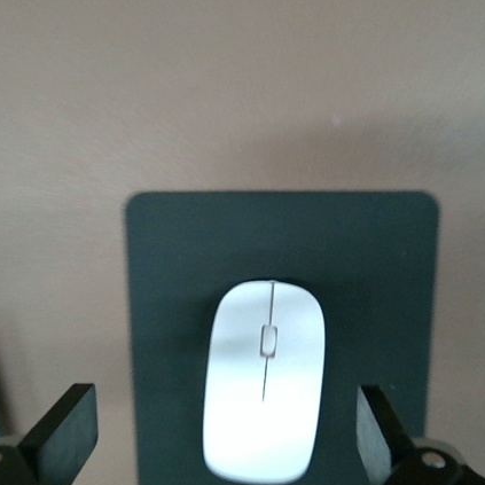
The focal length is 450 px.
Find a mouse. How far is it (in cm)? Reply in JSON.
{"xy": [267, 336], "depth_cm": 21.7}
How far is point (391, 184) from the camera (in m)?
0.23
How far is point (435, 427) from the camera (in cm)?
25.0
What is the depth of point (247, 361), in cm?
21.8
